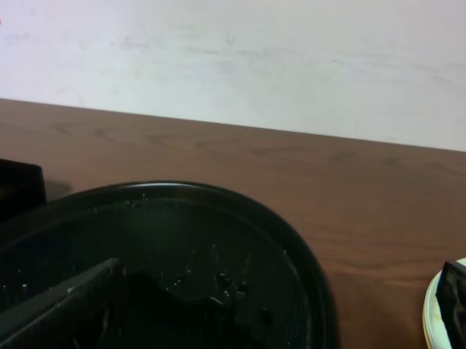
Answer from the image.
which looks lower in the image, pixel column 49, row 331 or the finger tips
pixel column 49, row 331

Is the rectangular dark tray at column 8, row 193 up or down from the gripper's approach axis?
down

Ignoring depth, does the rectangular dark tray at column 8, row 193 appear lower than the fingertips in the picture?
no

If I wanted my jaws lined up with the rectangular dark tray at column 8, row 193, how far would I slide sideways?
left 291 mm

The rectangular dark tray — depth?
334 mm

